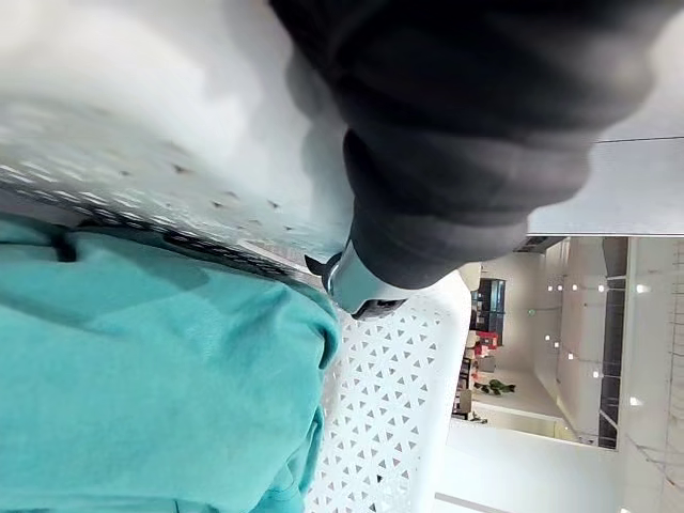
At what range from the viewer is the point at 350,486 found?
21.9 cm

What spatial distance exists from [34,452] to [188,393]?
0.04 metres

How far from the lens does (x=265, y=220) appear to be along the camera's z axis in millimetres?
98

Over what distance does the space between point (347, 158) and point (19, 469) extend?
120 millimetres

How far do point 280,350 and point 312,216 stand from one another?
7.3 cm

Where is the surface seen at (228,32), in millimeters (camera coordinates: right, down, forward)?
(-20, -39, 53)

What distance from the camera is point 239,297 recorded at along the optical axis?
13.1cm

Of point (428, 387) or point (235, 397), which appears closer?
point (235, 397)

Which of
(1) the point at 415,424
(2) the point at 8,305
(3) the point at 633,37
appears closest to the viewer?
(3) the point at 633,37

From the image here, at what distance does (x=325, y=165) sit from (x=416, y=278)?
0.127 feet

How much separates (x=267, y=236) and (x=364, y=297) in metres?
0.04

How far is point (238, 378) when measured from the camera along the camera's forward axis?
0.417 ft

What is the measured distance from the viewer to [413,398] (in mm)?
217

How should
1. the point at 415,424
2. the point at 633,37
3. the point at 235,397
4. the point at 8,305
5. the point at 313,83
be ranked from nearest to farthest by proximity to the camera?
1. the point at 633,37
2. the point at 313,83
3. the point at 8,305
4. the point at 235,397
5. the point at 415,424

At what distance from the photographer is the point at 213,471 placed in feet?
0.39

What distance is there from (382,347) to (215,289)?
0.14m

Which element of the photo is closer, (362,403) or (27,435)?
(27,435)

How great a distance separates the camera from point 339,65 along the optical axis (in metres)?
0.05

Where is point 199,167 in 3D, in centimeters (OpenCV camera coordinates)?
(-3.3, -2.2, 7.0)

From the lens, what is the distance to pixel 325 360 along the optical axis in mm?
182

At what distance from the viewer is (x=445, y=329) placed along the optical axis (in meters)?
0.21

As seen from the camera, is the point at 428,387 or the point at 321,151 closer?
the point at 321,151

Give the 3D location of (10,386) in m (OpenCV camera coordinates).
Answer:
(-0.090, 0.031, 0.083)
